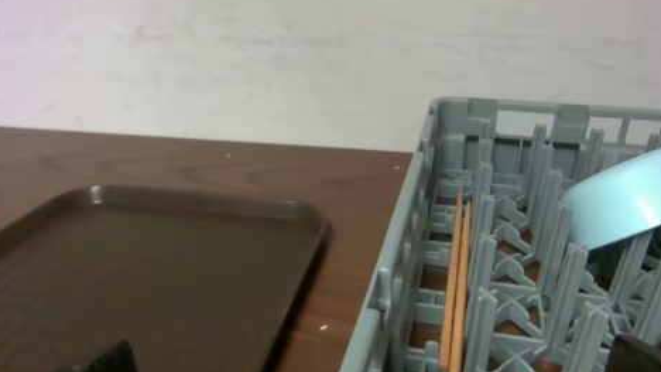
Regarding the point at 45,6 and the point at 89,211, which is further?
the point at 45,6

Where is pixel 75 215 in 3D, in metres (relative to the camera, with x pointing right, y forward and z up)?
(-0.262, 0.498, -0.032)

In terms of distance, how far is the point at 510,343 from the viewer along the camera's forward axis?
289 millimetres

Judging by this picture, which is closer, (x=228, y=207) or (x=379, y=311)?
(x=379, y=311)

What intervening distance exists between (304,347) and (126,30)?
516 millimetres

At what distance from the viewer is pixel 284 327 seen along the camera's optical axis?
0.339 meters

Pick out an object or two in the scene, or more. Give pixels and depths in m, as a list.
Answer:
- small light blue bowl (639, 197): 0.283 m
- thin wooden chopsticks (459, 299): 0.319 m

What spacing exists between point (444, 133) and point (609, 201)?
197 millimetres

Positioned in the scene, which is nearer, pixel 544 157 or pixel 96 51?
pixel 544 157

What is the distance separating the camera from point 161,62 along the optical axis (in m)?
0.650

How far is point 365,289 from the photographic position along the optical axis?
0.372 meters

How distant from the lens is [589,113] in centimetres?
42.5

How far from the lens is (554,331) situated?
28.1 centimetres

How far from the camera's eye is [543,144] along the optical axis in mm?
400

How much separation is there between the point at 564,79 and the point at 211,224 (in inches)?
17.16

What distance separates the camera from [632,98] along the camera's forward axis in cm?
52.0

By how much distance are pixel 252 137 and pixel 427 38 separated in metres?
0.277

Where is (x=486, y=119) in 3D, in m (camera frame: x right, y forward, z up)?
(0.159, 0.455, 0.067)
